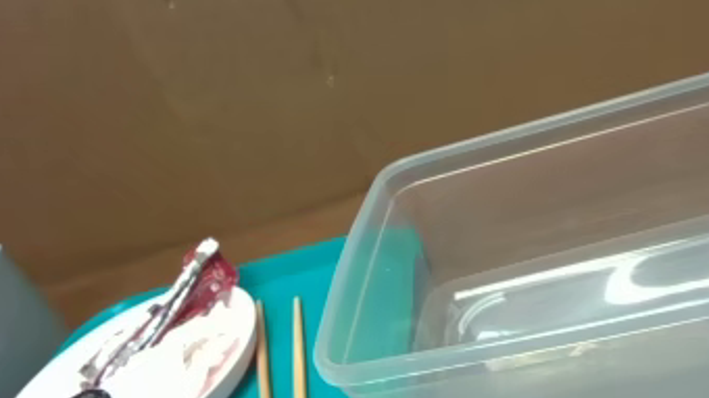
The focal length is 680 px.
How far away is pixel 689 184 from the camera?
37.7cm

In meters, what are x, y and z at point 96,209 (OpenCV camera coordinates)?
(-0.256, 0.010, 0.721)

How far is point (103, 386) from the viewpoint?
0.506m

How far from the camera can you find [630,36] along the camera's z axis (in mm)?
547

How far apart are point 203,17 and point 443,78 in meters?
0.214

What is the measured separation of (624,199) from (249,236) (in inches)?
15.48

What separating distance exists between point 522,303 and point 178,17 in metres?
0.391

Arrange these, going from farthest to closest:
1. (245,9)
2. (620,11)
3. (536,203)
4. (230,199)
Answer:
(230,199)
(245,9)
(620,11)
(536,203)

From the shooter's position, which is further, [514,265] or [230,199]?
[230,199]

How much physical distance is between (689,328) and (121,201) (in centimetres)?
60.3

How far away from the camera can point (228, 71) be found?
62.2cm

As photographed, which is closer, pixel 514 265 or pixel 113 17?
pixel 514 265

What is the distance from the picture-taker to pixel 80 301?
70.2 centimetres

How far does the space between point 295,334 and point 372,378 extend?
23.0 cm

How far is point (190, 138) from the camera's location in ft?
2.174

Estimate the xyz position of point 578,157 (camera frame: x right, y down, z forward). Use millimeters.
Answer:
(130, -24, 377)

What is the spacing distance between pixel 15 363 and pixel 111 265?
211mm

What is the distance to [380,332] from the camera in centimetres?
32.7

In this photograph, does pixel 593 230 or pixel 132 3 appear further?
pixel 132 3

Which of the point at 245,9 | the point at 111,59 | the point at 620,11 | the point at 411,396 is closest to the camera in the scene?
the point at 411,396

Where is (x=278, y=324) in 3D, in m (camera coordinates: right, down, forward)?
(-0.052, 0.089, 0.499)

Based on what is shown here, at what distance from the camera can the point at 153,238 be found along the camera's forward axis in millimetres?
728

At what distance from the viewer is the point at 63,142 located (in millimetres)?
688
